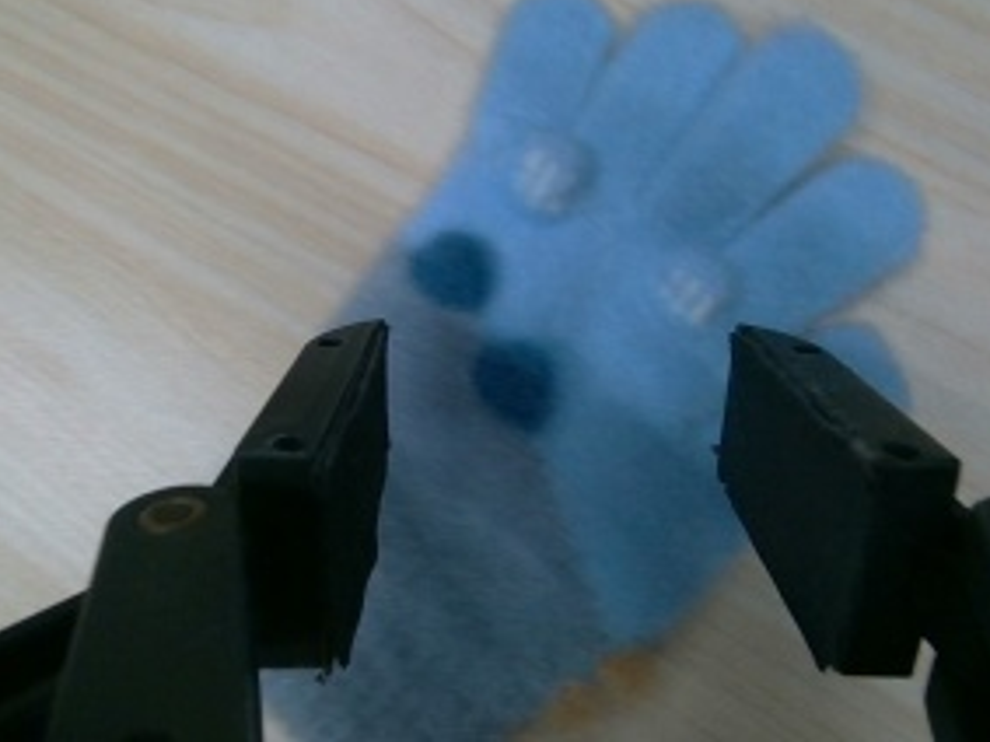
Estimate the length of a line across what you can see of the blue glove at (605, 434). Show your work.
True size ≈ 11.7 cm
Opposite edges: (551, 695), (696, 3)
Apparent size = √((696 − 551)² + (695 − 3)²) = 707 px
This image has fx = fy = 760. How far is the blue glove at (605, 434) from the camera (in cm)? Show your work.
Depth = focal length × true size ÷ apparent size = 760 × 11.7 ÷ 707 = 12.6 cm
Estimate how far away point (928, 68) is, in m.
0.12
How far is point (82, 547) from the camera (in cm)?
13.0
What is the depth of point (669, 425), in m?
0.12
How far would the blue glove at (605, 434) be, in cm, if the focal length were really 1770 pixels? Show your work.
Depth = focal length × true size ÷ apparent size = 1770 × 11.7 ÷ 707 = 29.3 cm
